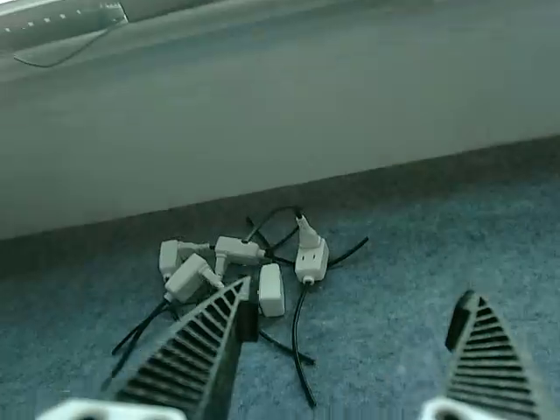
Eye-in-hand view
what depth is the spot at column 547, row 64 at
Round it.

Approx. 50 cm

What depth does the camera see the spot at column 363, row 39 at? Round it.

Approx. 49 cm

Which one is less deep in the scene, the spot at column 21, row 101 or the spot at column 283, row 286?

The spot at column 283, row 286

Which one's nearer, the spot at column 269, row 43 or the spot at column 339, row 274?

The spot at column 339, row 274

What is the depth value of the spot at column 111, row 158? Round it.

Approx. 58 cm

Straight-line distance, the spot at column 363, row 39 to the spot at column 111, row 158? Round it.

Approx. 39 cm

